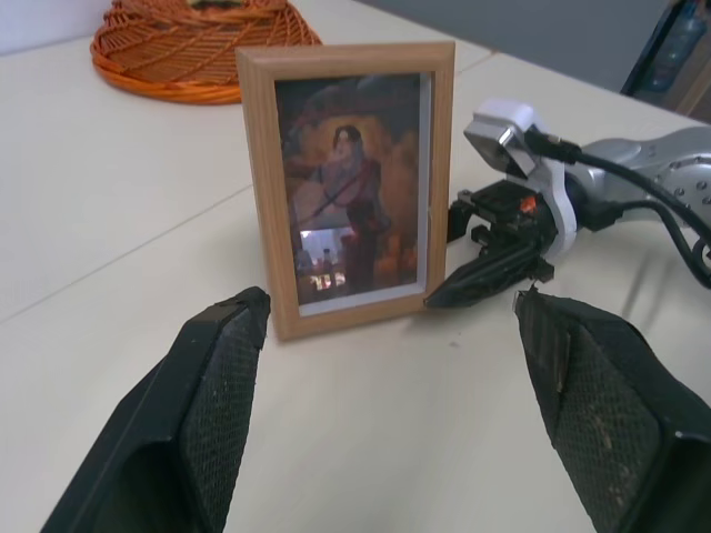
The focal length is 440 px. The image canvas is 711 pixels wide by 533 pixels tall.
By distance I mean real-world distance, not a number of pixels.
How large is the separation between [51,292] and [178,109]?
0.259 meters

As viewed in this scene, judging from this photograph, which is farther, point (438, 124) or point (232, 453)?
point (438, 124)

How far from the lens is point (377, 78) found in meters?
0.230

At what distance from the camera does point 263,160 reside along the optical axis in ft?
0.740

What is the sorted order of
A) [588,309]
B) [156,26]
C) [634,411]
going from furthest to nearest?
[156,26] → [588,309] → [634,411]

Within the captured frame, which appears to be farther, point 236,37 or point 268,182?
point 236,37

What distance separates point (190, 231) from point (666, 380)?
336mm

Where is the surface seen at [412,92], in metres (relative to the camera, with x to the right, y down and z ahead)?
(0.032, -0.098, 0.240)

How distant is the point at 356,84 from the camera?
0.228 metres

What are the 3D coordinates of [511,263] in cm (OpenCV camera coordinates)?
(9.8, -0.4, 27.4)

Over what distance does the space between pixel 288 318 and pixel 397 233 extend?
0.085 m

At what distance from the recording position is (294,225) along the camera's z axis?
24.9cm

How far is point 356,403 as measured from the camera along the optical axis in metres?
0.259

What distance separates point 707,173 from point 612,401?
29.3cm

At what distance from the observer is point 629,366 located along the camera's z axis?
6.5cm

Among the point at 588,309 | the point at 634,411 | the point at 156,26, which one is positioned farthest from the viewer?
the point at 156,26

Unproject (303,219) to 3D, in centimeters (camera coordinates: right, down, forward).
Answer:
(-2.9, -2.9, 25.0)

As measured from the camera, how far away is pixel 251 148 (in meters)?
0.225

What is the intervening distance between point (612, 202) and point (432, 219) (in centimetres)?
13.1

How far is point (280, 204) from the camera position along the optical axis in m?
0.238

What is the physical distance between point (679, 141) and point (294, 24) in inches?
17.47

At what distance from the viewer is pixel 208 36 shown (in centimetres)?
47.2
